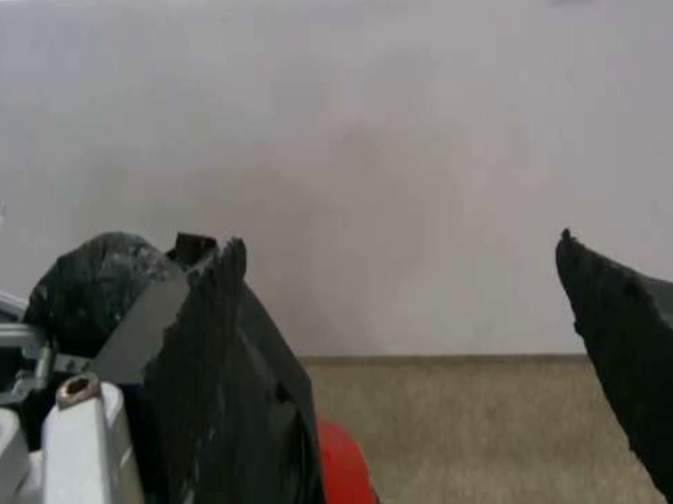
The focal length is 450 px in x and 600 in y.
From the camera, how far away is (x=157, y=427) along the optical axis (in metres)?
0.08

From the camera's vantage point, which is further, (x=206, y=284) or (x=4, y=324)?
(x=4, y=324)

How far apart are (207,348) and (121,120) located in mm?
512

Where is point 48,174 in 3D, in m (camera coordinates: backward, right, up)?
(-0.584, -0.359, 0.073)

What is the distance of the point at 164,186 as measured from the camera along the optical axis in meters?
0.57

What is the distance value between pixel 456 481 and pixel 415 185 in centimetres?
29.1

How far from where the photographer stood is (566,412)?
0.61 meters

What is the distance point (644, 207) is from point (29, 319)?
2.065ft

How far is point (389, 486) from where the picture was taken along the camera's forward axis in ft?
1.86

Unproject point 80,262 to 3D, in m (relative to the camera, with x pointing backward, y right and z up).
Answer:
(-0.304, -0.168, -0.005)

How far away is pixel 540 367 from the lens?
0.66 metres

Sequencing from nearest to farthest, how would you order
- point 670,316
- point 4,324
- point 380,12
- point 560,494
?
1. point 670,316
2. point 4,324
3. point 380,12
4. point 560,494

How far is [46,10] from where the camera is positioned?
49.4 cm

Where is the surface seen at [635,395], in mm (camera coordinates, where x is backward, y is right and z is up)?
(-92, 65, -23)

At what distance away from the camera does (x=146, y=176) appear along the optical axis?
571 mm

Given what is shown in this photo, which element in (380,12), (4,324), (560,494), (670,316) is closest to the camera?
(670,316)

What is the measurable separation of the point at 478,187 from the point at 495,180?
2.1 centimetres

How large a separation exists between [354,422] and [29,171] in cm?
48.7

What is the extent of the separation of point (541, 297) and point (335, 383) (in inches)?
12.23

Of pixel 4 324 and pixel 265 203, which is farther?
pixel 265 203

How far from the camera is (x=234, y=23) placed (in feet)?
1.57

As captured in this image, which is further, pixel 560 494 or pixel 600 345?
pixel 560 494

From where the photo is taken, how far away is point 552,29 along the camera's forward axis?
44.8 cm
